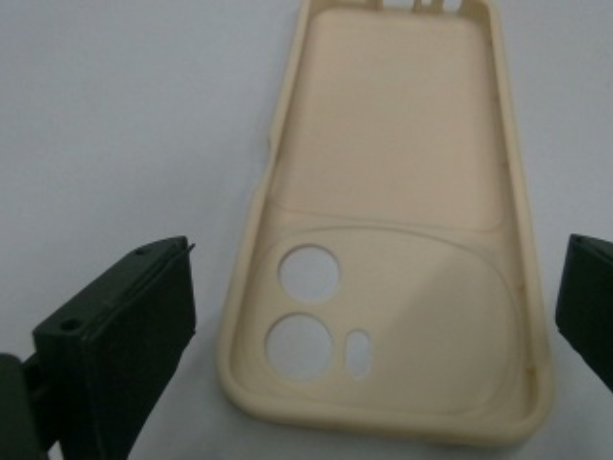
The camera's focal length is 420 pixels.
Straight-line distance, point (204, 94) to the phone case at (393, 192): 8.0 centimetres.
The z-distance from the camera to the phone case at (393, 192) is 13.3 centimetres.
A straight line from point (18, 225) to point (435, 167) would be 13.3 centimetres long.
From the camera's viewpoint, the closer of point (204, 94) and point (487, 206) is point (487, 206).
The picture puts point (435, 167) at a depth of 13.7 centimetres.
